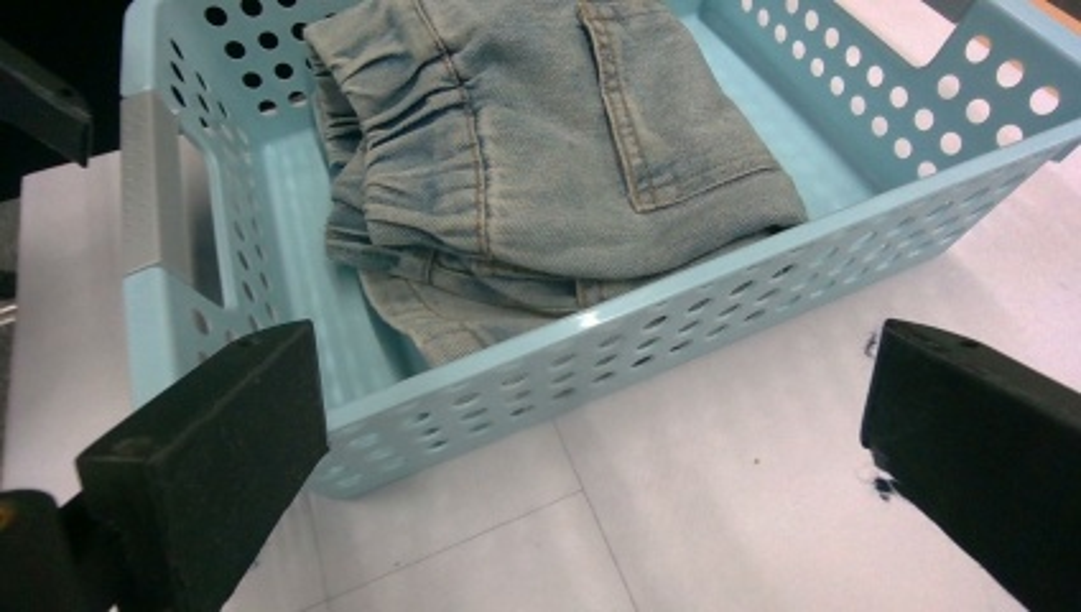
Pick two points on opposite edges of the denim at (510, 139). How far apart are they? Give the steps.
Actual size ≈ 16.3 cm
Endpoints: (336, 206), (705, 65)
Size in the image = √((705 − 336)² + (206 − 65)²) = 395 px
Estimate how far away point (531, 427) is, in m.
0.205
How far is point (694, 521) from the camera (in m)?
0.187
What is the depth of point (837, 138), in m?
0.267
